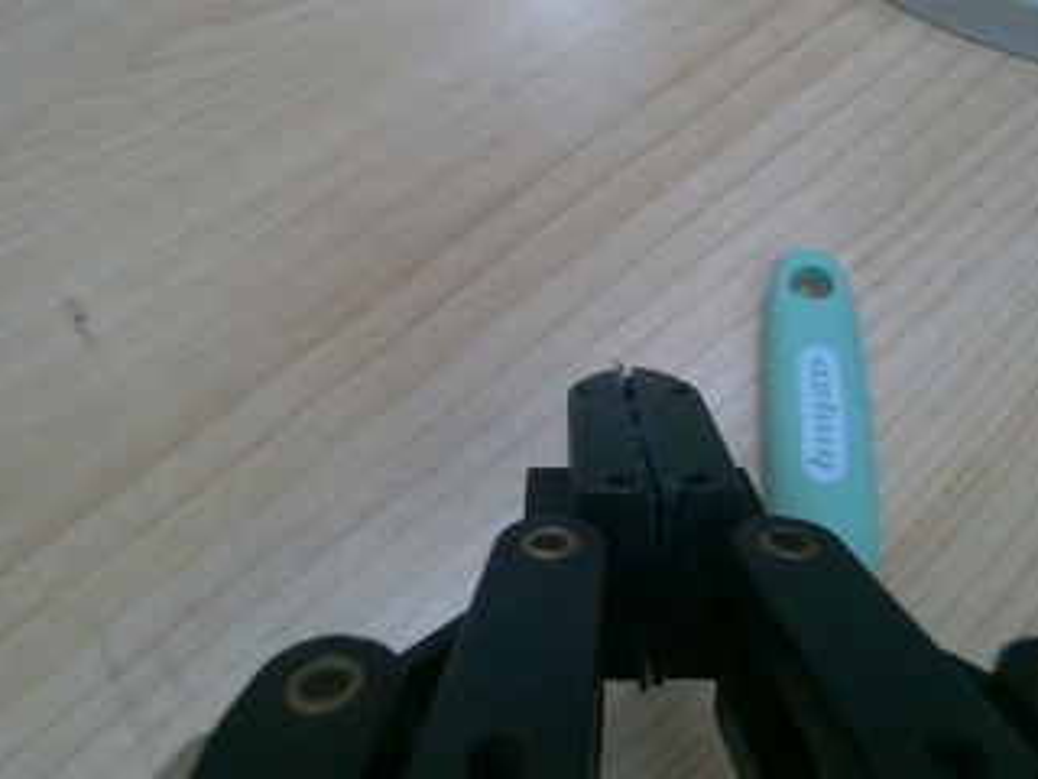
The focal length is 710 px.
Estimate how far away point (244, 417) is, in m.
0.140
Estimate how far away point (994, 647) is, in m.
0.110
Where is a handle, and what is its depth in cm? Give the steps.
Pixel: (822, 423)
Edge pixels: (759, 417), (866, 407)
Span in pixels = sqrt((866 - 759)**2 + (417 - 407)**2) = 107 px
True span ~ 1.8 cm
Distance = focal length * true span / span in pixels = 710 * 1.8 / 107 = 11.9 cm
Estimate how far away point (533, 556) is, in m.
0.070
